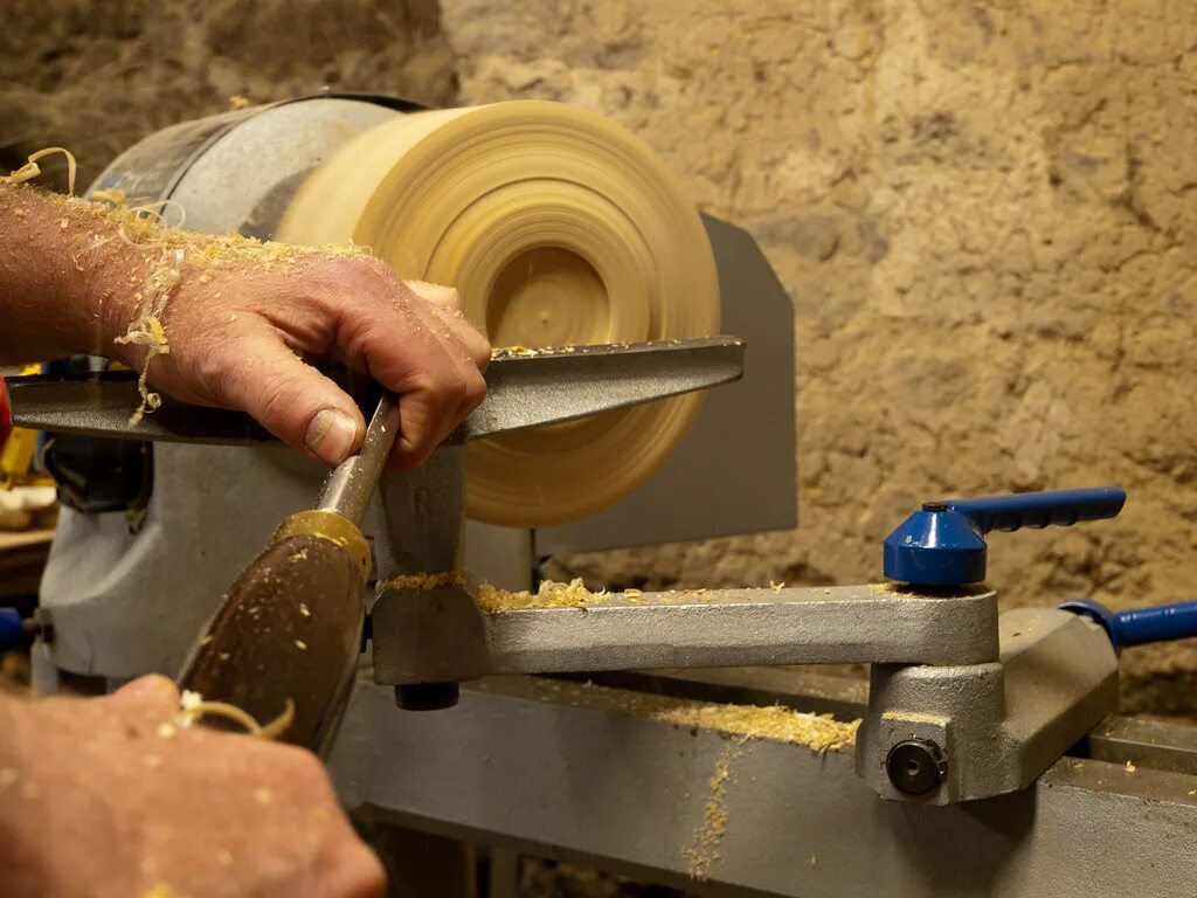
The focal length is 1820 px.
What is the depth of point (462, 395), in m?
0.685
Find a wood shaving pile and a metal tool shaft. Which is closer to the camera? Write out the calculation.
Wood shaving pile: pixel (766, 724), depth ≈ 76.8 cm
Metal tool shaft: pixel (362, 465), depth ≈ 64.1 cm
Depths: 64.1 < 76.8
Answer: metal tool shaft
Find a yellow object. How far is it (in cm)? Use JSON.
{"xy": [533, 269], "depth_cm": 84.3}
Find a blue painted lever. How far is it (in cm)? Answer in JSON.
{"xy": [969, 519], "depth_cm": 76.1}
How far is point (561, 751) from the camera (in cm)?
80.1
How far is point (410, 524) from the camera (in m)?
0.714
